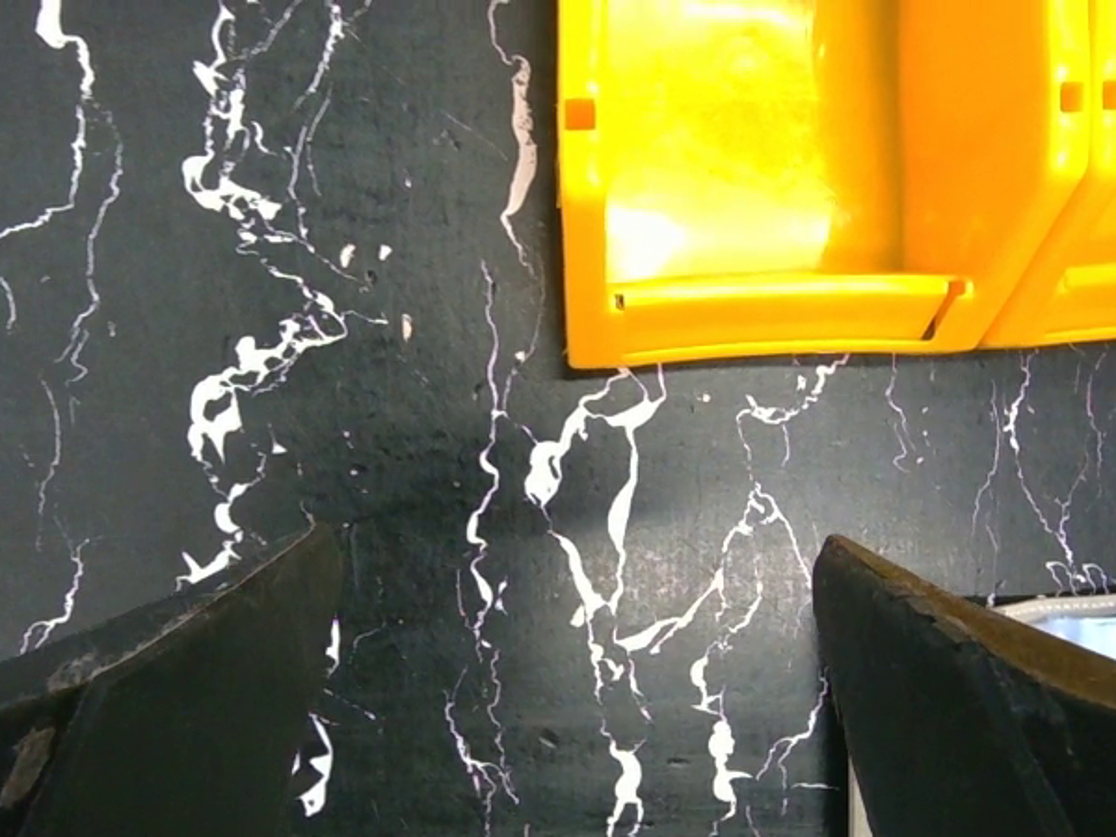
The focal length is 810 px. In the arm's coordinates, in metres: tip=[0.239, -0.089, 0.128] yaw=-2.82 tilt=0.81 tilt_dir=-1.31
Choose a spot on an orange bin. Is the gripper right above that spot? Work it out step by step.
Orange bin: pixel (901, 175)
Spot straight below the gripper: (552, 485)
Gap right in the image ≈ 0.110 m
Gap up in the image ≈ 0.099 m
Image right, in the arm's axes = (cos(yaw), sin(yaw)) = (cos(-2.82), sin(-2.82)) = (-0.949, -0.316)
Image up, in the arm's axes = (-sin(yaw), cos(yaw)) = (0.316, -0.949)
Move = gap right · image right + gap up · image up = 0.110 · (-0.949, -0.316) + 0.099 · (0.316, -0.949) = (-0.073, -0.129) m
Goal = tip + move = (0.239, -0.089) + (-0.073, -0.129) = (0.166, -0.218) m
Length of the move = √((-0.073)² + (-0.129)²) = 0.148 m
Lined up (within 0.02 m)? 0.148 ≥ 0.02, so no
